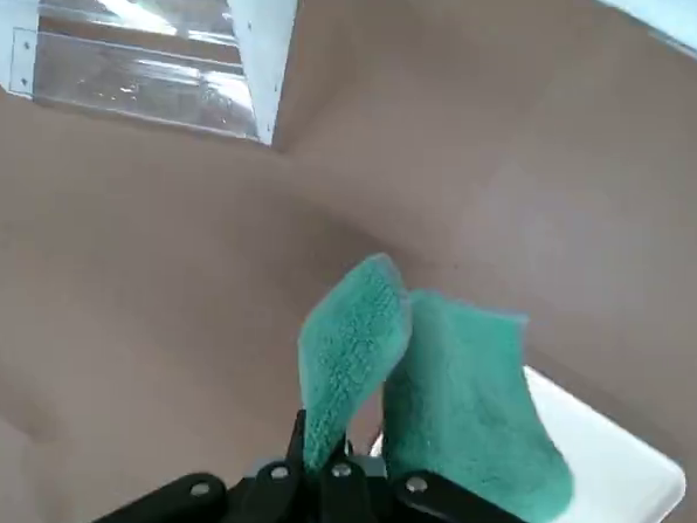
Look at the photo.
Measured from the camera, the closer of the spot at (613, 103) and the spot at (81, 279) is the spot at (613, 103).
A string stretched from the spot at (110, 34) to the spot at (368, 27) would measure 33 cm.
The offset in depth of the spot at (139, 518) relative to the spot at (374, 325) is -6 cm.
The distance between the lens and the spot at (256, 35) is 44 cm.
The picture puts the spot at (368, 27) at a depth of 51 cm.
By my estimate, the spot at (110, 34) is 57 cm from the camera.
